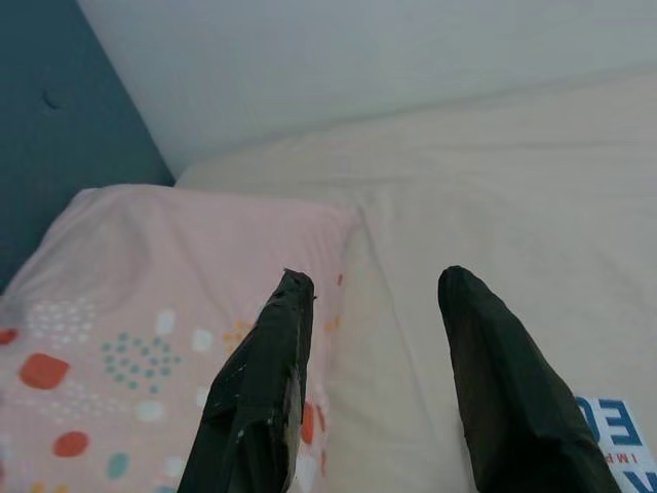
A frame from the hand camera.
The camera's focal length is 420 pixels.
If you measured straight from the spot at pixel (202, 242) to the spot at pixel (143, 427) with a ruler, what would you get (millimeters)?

197

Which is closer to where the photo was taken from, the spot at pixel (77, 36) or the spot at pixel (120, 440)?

spot at pixel (120, 440)

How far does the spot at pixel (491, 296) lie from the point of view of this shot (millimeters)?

88

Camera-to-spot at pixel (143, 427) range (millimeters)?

302

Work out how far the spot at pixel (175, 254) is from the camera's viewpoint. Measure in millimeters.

425

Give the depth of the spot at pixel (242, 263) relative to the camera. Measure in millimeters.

442

